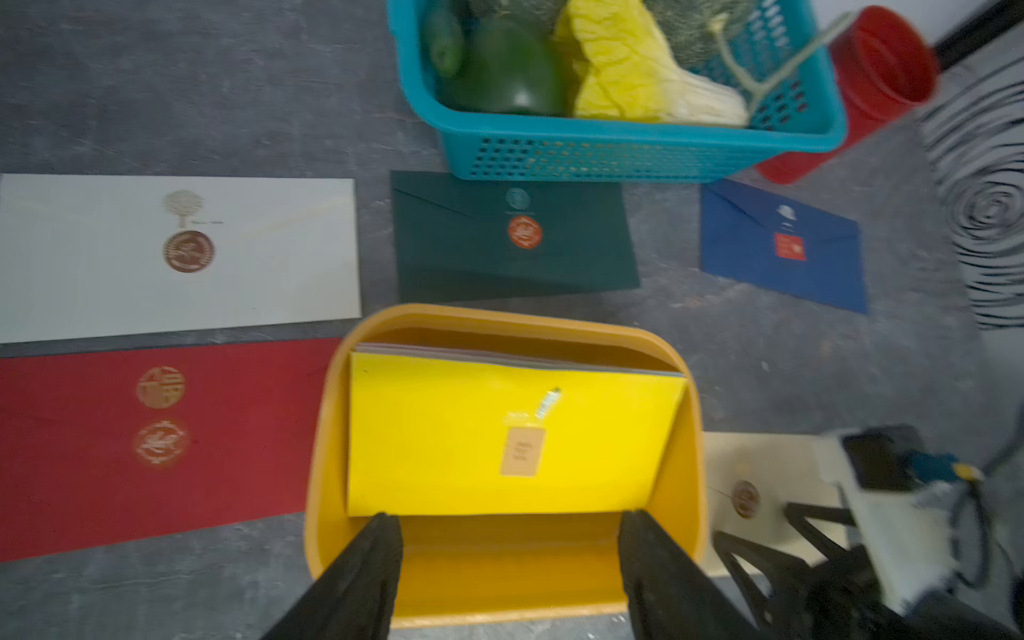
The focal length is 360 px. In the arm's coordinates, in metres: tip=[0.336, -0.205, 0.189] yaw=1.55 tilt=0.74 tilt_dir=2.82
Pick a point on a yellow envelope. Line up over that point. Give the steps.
Yellow envelope: pixel (444, 444)
Where the gripper would land: (451, 460)
Offset right in the picture ~ -0.005 m
Offset up in the picture ~ 0.009 m
Picture right, in the arm's axes = (cos(yaw), sin(yaw)) = (cos(1.55), sin(1.55)) = (0.021, 1.000)
Picture up, in the arm's axes = (-sin(yaw), cos(yaw)) = (-1.000, 0.021)
Move = offset right * picture right + offset up * picture up = -0.005 * (0.021, 1.000) + 0.009 * (-1.000, 0.021) = (-0.009, -0.005) m
Target = tip + move = (0.336, -0.205) + (-0.009, -0.005) = (0.327, -0.210) m
Length of the move = sqrt((-0.009)**2 + (-0.005)**2) = 0.010 m
Lined up already (within 0.02 m)? 0.010 < 0.02, so yes
